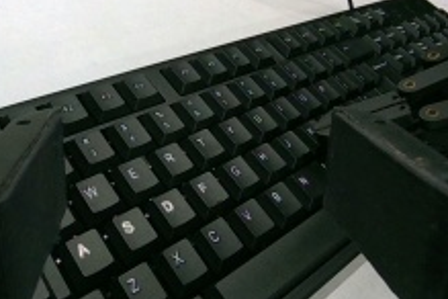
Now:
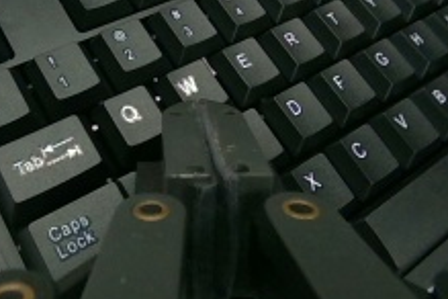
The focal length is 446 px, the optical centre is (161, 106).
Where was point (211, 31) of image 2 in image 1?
[111, 152]
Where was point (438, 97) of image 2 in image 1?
[276, 197]
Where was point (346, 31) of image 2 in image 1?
[211, 151]
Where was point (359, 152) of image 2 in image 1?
[213, 238]
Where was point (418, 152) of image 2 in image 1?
[258, 237]
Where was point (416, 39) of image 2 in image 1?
[262, 156]
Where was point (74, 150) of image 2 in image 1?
hidden
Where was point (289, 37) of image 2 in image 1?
[168, 157]
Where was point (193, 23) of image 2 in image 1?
[98, 147]
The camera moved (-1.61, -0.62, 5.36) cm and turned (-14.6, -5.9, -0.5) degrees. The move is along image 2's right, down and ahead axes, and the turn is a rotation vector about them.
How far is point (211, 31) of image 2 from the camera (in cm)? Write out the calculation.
Same point in image 1: (111, 152)
Lens distortion: small
With the camera's turn undone = (111, 152) rotated by (14.6, 5.9, 0.5) degrees = (157, 37)
Shift in x = 157 - 211 = -54 px
Pixels from centre = 157 - 161 = -4 px
Depth = (focal length * move right - pixels from centre * move ahead) / shift = (446 * (-1.61) - (-4) * 5.36) / (-54) = (-718.06 - (-21.44)) / (-54) = -696.62 / (-54) = 12.9 cm
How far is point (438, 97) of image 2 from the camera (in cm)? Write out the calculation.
Same point in image 1: (276, 197)
Lens distortion: small
With the camera's turn undone = (276, 197) rotated by (14.6, 5.9, 0.5) degrees = (324, 84)
Shift in x = 324 - 438 = -114 px
Pixels from centre = 324 - 161 = 163 px
Depth = (focal length * move right - pixels from centre * move ahead) / shift = (446 * (-1.61) - 163 * 5.36) / (-114) = (-718.06 - 873.68) / (-114) = -1591.74 / (-114) = 14.0 cm
